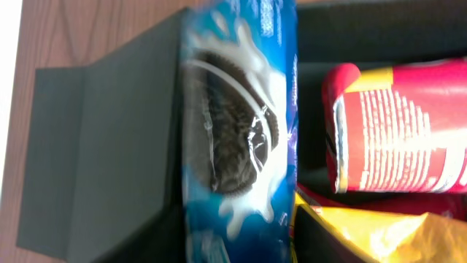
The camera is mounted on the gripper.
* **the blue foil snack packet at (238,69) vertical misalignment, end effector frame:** up by 6 cm
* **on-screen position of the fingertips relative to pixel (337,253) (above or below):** above
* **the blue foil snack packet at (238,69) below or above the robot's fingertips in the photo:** above
